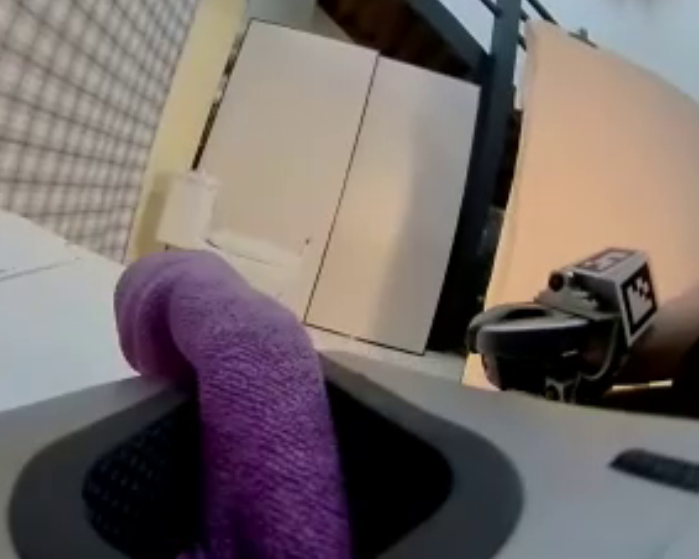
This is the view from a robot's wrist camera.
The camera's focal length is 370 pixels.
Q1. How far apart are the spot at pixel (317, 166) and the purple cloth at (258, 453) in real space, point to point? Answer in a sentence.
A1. As the crow flies, the spot at pixel (317, 166) to the purple cloth at (258, 453) is 2.15 metres.

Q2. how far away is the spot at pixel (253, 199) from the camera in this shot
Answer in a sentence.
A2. The z-distance from the camera to the spot at pixel (253, 199) is 2.05 metres.

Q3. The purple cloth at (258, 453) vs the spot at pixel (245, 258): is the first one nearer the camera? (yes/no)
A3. yes

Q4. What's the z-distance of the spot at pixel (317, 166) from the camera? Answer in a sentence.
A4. Measured from the camera, the spot at pixel (317, 166) is 2.12 metres away.

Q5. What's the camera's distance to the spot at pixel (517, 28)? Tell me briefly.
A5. The spot at pixel (517, 28) sits 2.34 metres from the camera.

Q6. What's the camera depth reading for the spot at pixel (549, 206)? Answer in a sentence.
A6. The range from the camera to the spot at pixel (549, 206) is 1.61 metres.

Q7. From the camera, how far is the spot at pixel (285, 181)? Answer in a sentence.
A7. Along the camera's viewing axis, the spot at pixel (285, 181) is 2.08 metres out.

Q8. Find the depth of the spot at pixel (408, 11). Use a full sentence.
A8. The camera's distance to the spot at pixel (408, 11) comes out to 2.39 metres.

